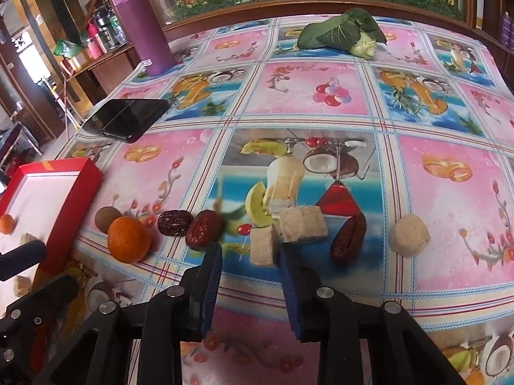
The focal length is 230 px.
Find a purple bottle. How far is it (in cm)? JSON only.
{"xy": [141, 25], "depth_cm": 29.4}
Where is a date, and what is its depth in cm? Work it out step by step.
Location: (205, 229)
Edge pixels: (193, 249), (215, 212)
Span in pixels = √((215 − 193)² + (249 − 212)²) = 43 px
True span ≈ 2.7 cm
Depth = focal length × true span ÷ span in pixels = 230 × 2.7 ÷ 43 = 14.4 cm
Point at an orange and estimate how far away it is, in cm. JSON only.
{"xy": [128, 241], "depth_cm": 12.8}
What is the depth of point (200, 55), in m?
0.379
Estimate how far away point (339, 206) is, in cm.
13.6
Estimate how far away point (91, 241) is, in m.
0.166
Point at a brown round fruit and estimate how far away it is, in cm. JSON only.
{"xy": [108, 214], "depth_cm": 15.1}
